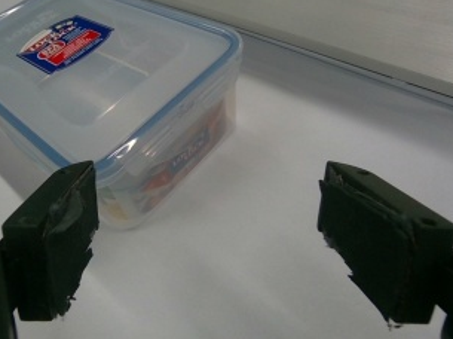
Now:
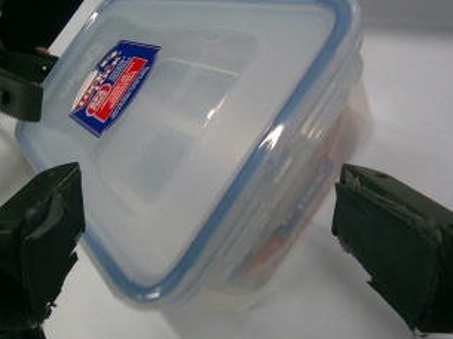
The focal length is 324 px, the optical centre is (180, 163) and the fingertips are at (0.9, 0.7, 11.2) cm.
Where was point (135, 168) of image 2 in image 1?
[78, 101]
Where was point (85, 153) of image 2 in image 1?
[32, 84]
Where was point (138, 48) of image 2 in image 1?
[93, 24]
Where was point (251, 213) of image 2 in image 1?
[166, 131]
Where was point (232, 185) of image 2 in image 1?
[157, 113]
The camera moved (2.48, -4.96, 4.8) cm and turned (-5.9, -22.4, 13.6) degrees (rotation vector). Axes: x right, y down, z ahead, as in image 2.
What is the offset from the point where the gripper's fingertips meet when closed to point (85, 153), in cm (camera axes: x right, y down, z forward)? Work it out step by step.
Same point in image 1: (32, 84)
Lens distortion: small
Corrected for the turn = (32, 84) rotated by (5.9, 22.4, -13.6) degrees = (148, 78)
Shift in y = 78 - 153 = -75 px
Pixels from centre = 78 - 163 = -85 px
Depth = (focal length × move down - pixels from centre × move ahead) / shift = (324 × (-4.96) - (-85) × 4.8) / (-75) = (-1607.04 - (-408)) / (-75) = -1199.04 / (-75) = 16.0 cm
Right of the camera = (x - centre x) × depth / focal length = (85 - 180) × 16.0 / 324 = -4.7 cm
Down from the camera = (y - centre y) × depth / focal length = (153 - 163) × 16.0 / 324 = -0.5 cm
Offset = (right, down, depth) - fingertips = (-4.7, -0.5, 16.0) - (0.9, 0.7, 11.2) = (-5.6, -1.2, 4.8) cm
Between the fingers? no
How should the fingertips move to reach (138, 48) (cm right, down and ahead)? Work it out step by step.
Same point in image 1: (93, 24)
Lens distortion: small
Corrected for the turn = (93, 24) rotated by (5.9, 22.4, -13.6) degrees = (186, 0)
Shift in x = 186 - 138 = 48 px
Pixels from centre = 186 - 180 = 6 px
Depth = (focal length × move right - pixels from centre × move ahead) / shift = (324 × 2.48 - 6 × 4.8) / 48 = (803.52 - 28.8) / 48 = 774.72 / 48 = 16.1 cm
Right of the camera = (x - centre x) × depth / focal length = (138 - 180) × 16.1 / 324 = -2.1 cm
Down from the camera = (y - centre y) × depth / focal length = (48 - 163) × 16.1 / 324 = -5.7 cm
Offset = (right, down, depth) - fingertips = (-2.1, -5.7, 16.1) - (0.9, 0.7, 11.2) = (-3.0, -6.4, 4.9) cm
Between the fingers? no
